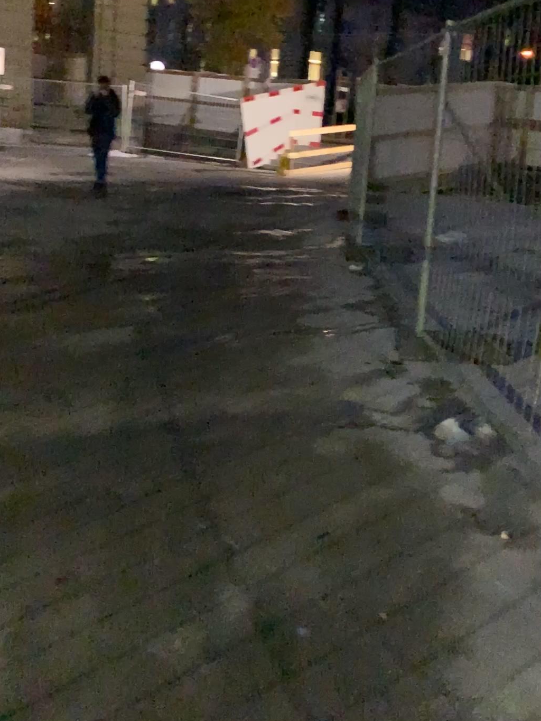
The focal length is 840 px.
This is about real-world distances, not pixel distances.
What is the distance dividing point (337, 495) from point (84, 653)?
124 cm

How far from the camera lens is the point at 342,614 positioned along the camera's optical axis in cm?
249

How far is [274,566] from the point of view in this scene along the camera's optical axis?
8.92ft

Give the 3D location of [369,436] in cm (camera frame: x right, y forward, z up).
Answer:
(45, 382, -34)

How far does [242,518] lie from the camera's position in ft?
9.88

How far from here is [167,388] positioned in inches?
171

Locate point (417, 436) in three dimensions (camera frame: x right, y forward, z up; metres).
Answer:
(0.67, 3.83, -0.34)

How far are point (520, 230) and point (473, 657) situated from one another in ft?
5.73

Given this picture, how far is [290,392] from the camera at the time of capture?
172 inches

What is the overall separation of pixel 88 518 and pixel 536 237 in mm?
1945

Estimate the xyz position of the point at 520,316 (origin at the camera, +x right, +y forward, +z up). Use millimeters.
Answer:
(1014, 3387, 176)

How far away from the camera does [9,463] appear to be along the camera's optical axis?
337 cm

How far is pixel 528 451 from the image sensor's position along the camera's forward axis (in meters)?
3.64

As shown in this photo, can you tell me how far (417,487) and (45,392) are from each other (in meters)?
1.92

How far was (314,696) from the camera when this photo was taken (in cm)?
215

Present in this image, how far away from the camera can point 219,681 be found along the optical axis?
7.17 ft
